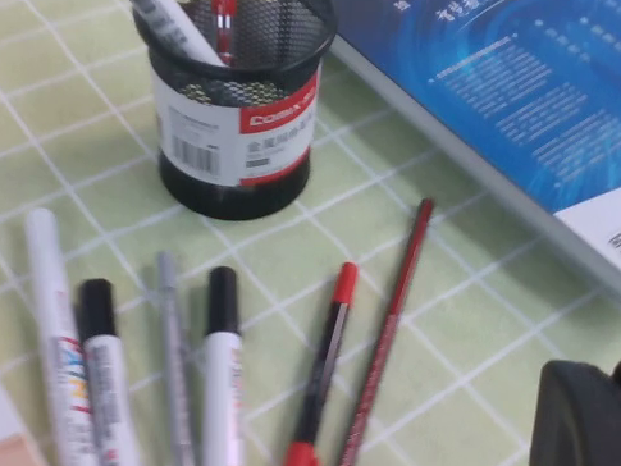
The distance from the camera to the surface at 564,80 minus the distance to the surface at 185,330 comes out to eight centimetres.
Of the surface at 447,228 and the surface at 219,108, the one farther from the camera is the surface at 447,228.
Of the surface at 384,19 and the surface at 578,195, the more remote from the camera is the surface at 384,19.
